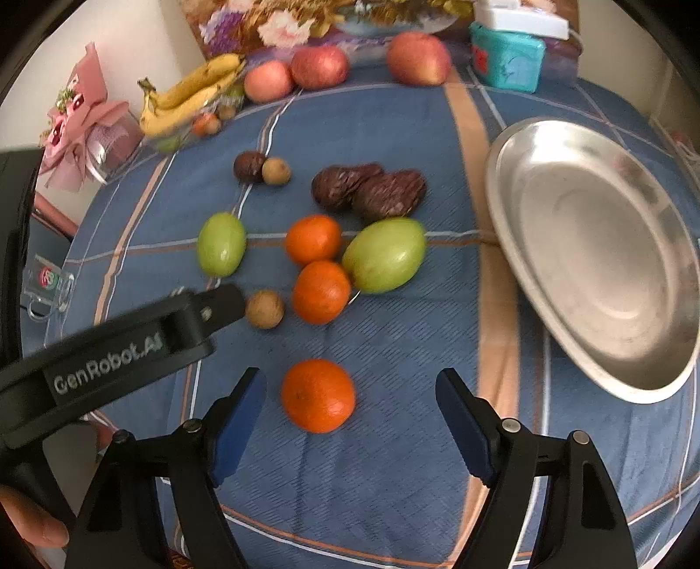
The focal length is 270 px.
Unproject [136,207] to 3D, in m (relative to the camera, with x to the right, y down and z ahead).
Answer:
(-0.324, -0.142, 0.297)

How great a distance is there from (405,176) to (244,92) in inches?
12.78

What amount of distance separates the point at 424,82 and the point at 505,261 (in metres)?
0.23

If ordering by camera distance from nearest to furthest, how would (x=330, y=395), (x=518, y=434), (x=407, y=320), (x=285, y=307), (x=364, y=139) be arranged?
(x=518, y=434) < (x=330, y=395) < (x=407, y=320) < (x=285, y=307) < (x=364, y=139)

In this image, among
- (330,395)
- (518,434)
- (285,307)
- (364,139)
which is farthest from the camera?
(364,139)

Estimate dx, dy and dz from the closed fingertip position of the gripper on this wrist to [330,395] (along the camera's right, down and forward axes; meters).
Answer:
(-0.010, 0.010, -0.004)

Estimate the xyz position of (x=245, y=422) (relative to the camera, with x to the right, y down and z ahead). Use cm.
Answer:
(-3.7, 4.4, 8.4)

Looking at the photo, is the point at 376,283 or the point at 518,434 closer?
the point at 518,434

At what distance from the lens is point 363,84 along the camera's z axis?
0.26 m

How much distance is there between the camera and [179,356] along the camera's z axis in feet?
0.22

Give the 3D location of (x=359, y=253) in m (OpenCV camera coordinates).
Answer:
(0.006, -0.025, 0.142)

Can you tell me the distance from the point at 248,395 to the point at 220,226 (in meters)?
0.14

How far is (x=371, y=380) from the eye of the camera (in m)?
0.15

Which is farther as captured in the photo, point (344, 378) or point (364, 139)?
point (364, 139)

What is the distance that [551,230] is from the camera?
0.485 ft

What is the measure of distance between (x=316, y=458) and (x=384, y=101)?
324 mm

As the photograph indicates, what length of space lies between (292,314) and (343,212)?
0.08 m

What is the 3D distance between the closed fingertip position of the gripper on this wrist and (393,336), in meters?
0.04

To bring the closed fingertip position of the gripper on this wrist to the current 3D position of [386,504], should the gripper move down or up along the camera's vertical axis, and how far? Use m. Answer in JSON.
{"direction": "down", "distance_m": 0.079}

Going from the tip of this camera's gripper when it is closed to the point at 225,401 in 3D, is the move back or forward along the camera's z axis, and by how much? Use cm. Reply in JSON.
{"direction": "back", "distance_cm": 4.6}

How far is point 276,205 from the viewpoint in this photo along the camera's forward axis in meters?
0.21

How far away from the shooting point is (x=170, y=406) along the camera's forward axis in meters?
0.17

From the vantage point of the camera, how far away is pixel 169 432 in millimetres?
163

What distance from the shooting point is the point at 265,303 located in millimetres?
158

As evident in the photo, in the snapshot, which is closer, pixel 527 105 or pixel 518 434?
pixel 518 434

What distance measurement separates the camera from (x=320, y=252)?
0.517 feet

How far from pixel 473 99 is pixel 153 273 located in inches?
15.27
